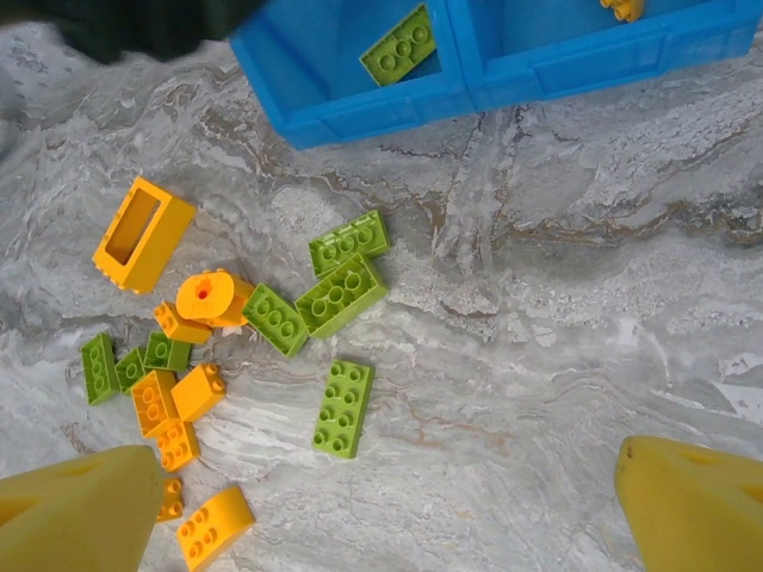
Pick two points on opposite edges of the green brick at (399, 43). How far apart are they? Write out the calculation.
Physical span ≈ 3.5 cm
Edges: (389, 31), (418, 65)
Span in pixels = √((418 − 389)² + (65 − 31)²) = 45 px
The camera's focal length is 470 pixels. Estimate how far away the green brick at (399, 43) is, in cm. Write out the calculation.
Distance = focal length × physical span / span in pixels = 470 × 3.5 / 45 = 36.6 cm
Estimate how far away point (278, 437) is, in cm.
35.2
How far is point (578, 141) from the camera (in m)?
0.31
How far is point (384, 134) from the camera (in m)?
0.38
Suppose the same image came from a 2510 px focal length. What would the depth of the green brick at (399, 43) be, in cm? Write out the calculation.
Distance = focal length × physical span / span in pixels = 2510 × 3.5 / 45 = 195.2 cm
